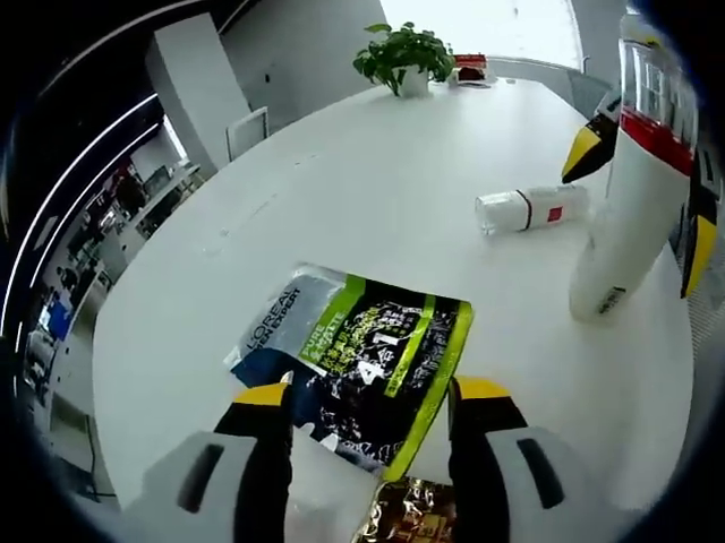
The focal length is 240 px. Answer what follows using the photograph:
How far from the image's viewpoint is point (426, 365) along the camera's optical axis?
128 millimetres

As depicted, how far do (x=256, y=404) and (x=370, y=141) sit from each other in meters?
0.44

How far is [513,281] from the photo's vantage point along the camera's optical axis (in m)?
0.15

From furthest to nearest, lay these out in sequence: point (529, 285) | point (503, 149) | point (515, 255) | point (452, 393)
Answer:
point (503, 149) → point (515, 255) → point (529, 285) → point (452, 393)

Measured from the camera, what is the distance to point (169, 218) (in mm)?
593

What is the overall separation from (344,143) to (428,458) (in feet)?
1.67

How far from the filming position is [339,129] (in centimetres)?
54.8

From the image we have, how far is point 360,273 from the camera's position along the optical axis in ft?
0.63

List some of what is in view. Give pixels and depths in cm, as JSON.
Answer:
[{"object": "small tube", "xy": [531, 209], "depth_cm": 15.5}]

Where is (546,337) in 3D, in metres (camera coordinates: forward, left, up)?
(0.114, -0.111, -0.042)

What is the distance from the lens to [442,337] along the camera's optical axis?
0.14 meters

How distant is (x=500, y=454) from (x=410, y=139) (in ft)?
1.41

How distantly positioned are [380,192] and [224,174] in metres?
0.66

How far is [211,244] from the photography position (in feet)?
1.04

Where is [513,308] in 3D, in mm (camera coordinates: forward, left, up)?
(135, -96, -25)

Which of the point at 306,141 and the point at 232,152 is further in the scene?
the point at 232,152

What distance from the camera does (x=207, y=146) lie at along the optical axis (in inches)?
71.00

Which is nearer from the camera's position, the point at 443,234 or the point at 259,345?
the point at 259,345
